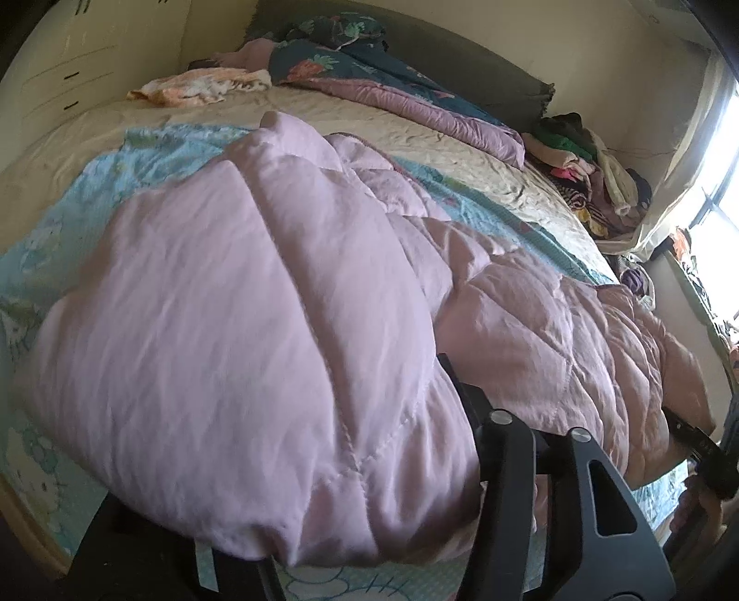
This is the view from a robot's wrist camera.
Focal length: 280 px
pixel (309, 72) range from camera ... 86.2 cm
pixel (573, 121) range from camera ... 131.0 cm
pixel (486, 142) range from camera ... 102.8 cm
